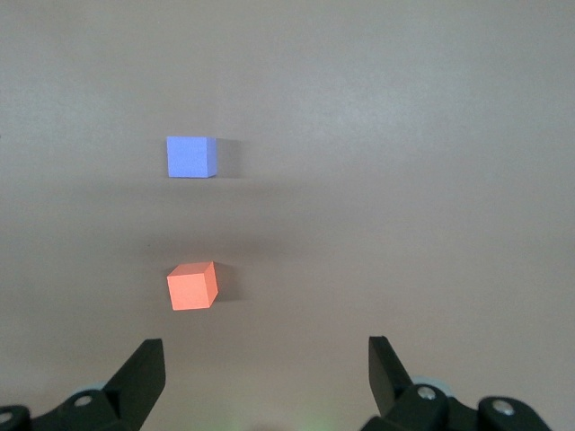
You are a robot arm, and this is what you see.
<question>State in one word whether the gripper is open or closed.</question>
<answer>Open</answer>
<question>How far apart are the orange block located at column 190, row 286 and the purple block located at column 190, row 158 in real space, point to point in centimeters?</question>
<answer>20.7 centimeters</answer>
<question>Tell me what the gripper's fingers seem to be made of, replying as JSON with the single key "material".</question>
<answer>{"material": "plastic"}</answer>
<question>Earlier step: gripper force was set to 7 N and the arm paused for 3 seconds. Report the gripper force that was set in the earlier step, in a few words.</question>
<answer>7 N</answer>
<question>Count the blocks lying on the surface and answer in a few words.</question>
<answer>Two blocks</answer>
